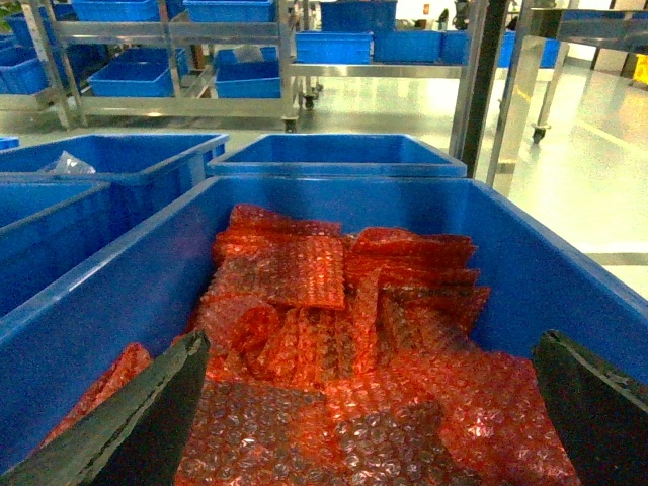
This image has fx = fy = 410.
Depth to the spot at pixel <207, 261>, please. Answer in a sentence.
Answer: Its depth is about 450 millimeters.
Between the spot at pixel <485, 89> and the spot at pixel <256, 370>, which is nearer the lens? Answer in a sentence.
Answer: The spot at pixel <256, 370> is in front.
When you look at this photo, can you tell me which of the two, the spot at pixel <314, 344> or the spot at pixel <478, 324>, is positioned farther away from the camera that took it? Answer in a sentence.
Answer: It would be the spot at pixel <478, 324>.
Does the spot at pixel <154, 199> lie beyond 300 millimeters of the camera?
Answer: Yes
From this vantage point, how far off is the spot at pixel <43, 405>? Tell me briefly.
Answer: 212 millimeters, roughly.
